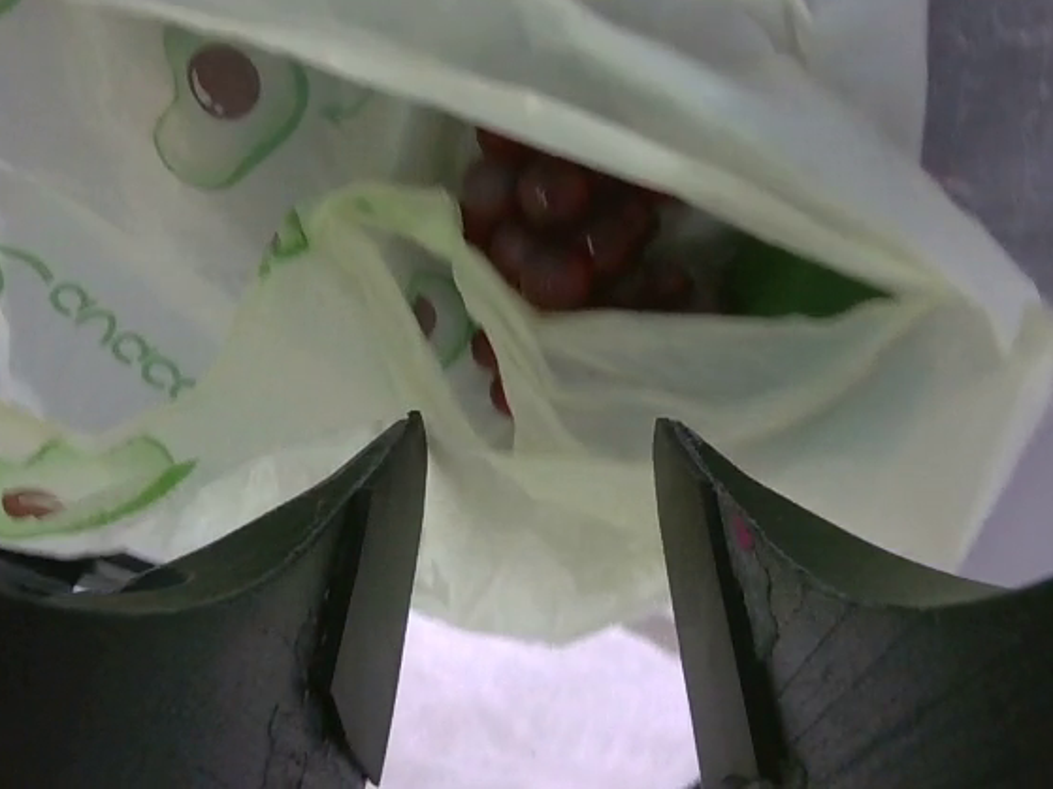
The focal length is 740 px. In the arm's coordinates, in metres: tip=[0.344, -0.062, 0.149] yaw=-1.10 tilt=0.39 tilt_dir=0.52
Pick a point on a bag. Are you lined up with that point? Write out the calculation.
Bag: at (223, 55)
Spot straight below the gripper: (545, 299)
Error right in the image ≈ -0.102 m
Error up in the image ≈ 0.061 m
Image right, in the arm's axes = (cos(yaw), sin(yaw)) = (cos(-1.10), sin(-1.10)) = (0.454, -0.891)
Image up, in the arm's axes = (-sin(yaw), cos(yaw)) = (0.891, 0.454)
Move = error right × image right + error up × image up = -0.102 × (0.454, -0.891) + 0.061 × (0.891, 0.454) = (0.008, 0.119) m
Goal = tip + move = (0.344, -0.062) + (0.008, 0.119) = (0.352, 0.057) m
Length of the move = √(0.008² + 0.119²) = 0.119 m
Lined up (within 0.02 m)? 0.119 ≥ 0.02, so no
